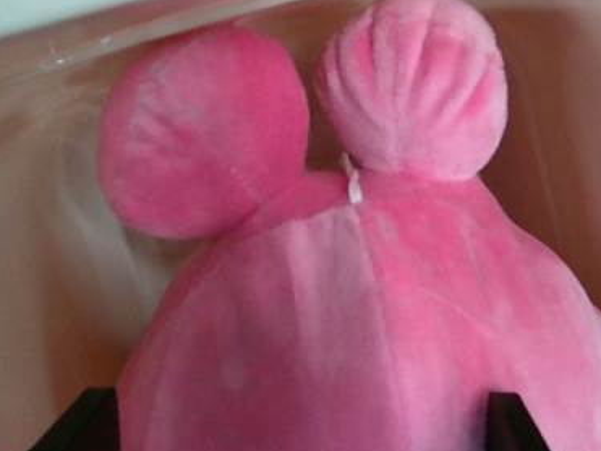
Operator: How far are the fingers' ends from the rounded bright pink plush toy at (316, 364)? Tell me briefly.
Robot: approx 0.026 meters
